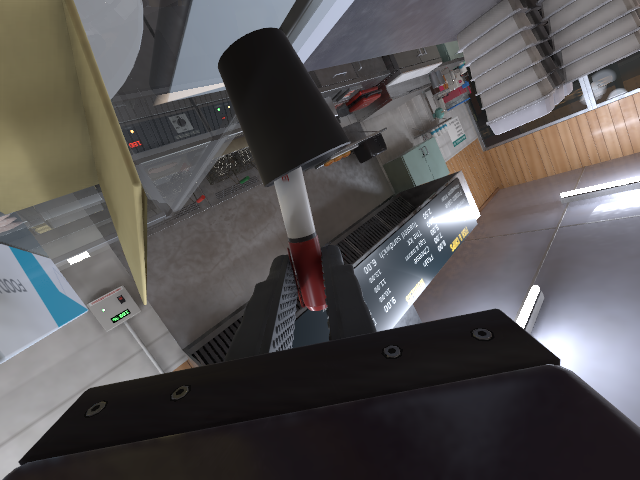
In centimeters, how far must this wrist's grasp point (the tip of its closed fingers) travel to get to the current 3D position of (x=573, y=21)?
109.3

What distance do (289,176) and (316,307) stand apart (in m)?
0.080

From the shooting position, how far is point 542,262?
266.8 centimetres

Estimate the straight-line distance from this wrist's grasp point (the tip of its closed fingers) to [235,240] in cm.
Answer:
216.0

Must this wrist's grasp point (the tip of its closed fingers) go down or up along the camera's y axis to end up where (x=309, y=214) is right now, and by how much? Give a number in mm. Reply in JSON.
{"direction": "up", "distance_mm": 32}

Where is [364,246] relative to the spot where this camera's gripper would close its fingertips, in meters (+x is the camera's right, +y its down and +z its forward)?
(0.441, 0.046, 2.573)

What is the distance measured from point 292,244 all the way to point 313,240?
0.012m

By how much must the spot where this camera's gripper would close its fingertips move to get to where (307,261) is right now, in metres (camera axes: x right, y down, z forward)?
(0.000, -0.005, -0.019)

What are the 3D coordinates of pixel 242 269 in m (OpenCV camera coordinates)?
(-0.613, 0.233, 2.239)

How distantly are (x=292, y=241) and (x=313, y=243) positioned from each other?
1.2 cm

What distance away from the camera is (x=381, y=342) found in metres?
0.069

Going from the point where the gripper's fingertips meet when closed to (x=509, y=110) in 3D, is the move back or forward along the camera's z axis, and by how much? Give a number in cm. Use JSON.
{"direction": "forward", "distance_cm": 68.3}

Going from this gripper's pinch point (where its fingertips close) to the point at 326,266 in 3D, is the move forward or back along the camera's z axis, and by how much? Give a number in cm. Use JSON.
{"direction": "back", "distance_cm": 3.6}

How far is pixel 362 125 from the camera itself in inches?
130.27

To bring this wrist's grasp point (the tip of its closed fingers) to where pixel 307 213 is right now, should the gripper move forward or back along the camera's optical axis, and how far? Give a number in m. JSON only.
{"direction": "back", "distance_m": 0.024}

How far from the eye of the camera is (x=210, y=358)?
1873mm

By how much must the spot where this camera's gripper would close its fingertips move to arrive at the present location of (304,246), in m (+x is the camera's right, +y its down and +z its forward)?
(-0.002, -0.014, -0.022)

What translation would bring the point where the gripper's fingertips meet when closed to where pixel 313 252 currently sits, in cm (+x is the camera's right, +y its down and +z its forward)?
(0.3, -1.0, -1.9)

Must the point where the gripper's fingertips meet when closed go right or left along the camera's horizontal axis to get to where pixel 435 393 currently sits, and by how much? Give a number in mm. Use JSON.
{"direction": "right", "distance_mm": 28}

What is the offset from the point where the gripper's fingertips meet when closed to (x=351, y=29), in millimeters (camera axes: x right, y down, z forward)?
(60, -370, 289)
